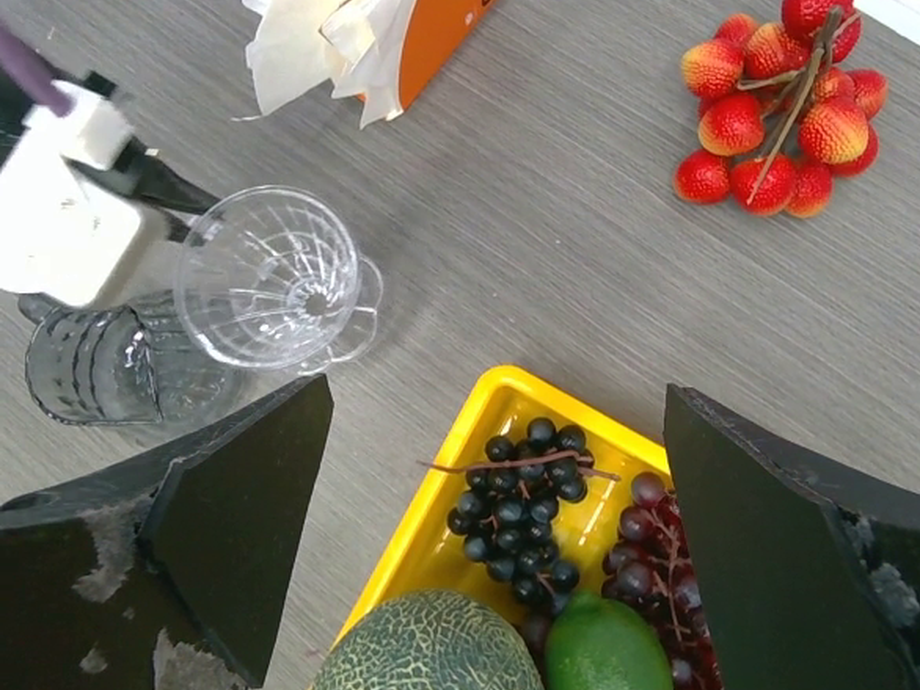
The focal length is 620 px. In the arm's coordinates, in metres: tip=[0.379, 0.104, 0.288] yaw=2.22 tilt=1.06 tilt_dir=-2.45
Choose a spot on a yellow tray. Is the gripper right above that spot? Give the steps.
Yellow tray: at (424, 559)
Going straight down, the gripper lands at: (527, 421)
Error right in the image ≈ -0.066 m
Error up in the image ≈ -0.087 m
Image right, in the arm's axes = (cos(yaw), sin(yaw)) = (cos(2.22), sin(2.22)) = (-0.605, 0.797)
Image up, in the arm's axes = (-sin(yaw), cos(yaw)) = (-0.797, -0.605)
Move = error right * image right + error up * image up = -0.066 * (-0.605, 0.797) + (-0.087) * (-0.797, -0.605) = (0.109, 0.000) m
Target = tip + move = (0.379, 0.104) + (0.109, 0.000) = (0.488, 0.104) m
Distance to move = sqrt(0.109^2 + 0.000^2) = 0.109 m
Lined up (within 0.02 m)? 0.109 >= 0.02, so no
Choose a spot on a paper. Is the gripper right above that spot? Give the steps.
Paper: at (308, 11)
Going straight down, the gripper lands at: (527, 421)
Error right in the image ≈ -0.136 m
Error up in the image ≈ 0.253 m
Image right, in the arm's axes = (cos(yaw), sin(yaw)) = (cos(2.22), sin(2.22)) = (-0.605, 0.797)
Image up, in the arm's axes = (-sin(yaw), cos(yaw)) = (-0.797, -0.605)
Move = error right * image right + error up * image up = -0.136 * (-0.605, 0.797) + 0.253 * (-0.797, -0.605) = (-0.119, -0.261) m
Target = tip + move = (0.379, 0.104) + (-0.119, -0.261) = (0.260, -0.157) m
Distance to move = sqrt((-0.119)^2 + (-0.261)^2) = 0.287 m
Lined up (within 0.02 m)? 0.287 >= 0.02, so no
